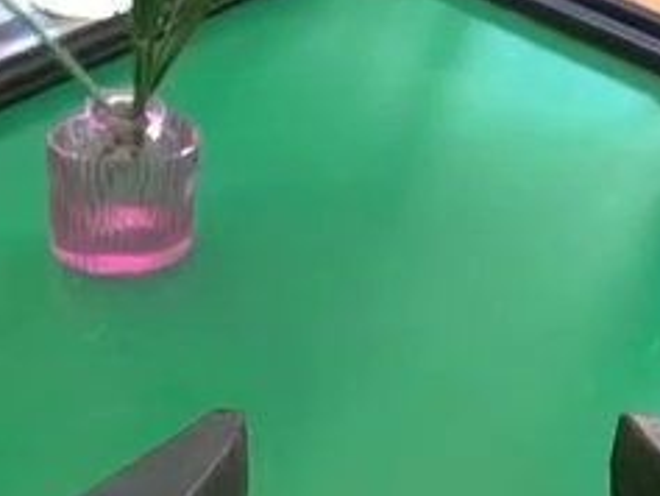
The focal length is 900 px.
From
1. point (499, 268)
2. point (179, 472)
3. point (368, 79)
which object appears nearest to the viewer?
point (179, 472)

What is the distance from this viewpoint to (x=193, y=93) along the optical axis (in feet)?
1.955

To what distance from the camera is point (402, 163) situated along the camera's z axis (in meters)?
0.583

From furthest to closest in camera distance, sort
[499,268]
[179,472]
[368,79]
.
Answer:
[368,79], [499,268], [179,472]

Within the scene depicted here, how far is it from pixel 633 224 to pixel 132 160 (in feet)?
1.087

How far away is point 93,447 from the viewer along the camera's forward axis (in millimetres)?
369

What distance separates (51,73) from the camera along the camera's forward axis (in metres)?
0.566

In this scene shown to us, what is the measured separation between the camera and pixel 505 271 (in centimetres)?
51.6

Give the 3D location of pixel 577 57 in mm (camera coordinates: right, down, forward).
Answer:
(203, -156, 753)

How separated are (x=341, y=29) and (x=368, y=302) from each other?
0.309 meters

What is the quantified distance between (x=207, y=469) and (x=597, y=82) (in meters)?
0.693

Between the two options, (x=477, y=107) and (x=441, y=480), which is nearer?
(x=441, y=480)

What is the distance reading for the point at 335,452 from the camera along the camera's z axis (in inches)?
15.48

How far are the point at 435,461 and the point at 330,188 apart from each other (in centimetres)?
20.1

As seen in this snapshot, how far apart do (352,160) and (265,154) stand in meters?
0.055

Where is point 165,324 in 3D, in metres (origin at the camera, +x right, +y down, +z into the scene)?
(-0.079, 0.037, 0.432)

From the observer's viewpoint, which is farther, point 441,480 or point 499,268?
point 499,268

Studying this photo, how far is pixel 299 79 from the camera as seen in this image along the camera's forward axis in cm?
63.7

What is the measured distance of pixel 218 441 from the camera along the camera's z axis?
0.318ft

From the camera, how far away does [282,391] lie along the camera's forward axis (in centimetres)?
41.4

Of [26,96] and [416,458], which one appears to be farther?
[26,96]

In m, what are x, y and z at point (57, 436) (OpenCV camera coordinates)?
(-0.113, 0.078, 0.368)

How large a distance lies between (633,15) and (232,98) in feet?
1.231
